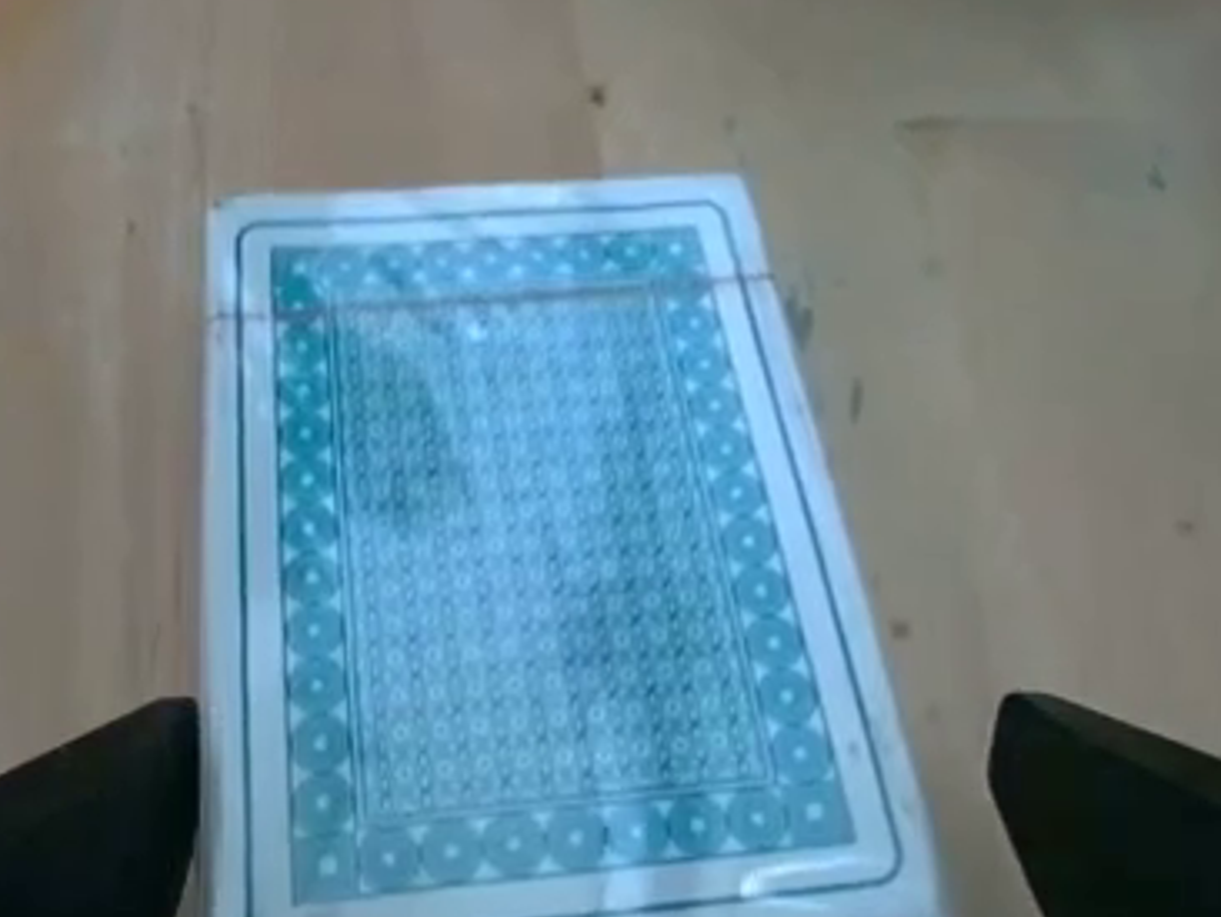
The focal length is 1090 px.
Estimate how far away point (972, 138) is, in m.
0.17
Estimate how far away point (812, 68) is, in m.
0.17
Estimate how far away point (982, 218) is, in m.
0.16
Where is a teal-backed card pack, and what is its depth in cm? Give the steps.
Pixel: (538, 548)
Edges: (204, 613), (860, 582)
Size in pixels = sqrt((860 - 204)^2 + (613 - 582)^2) = 657 px
Real size: about 6.5 cm
Depth = focal length * real size / size in pixels = 1090 * 6.5 / 657 = 10.8 cm
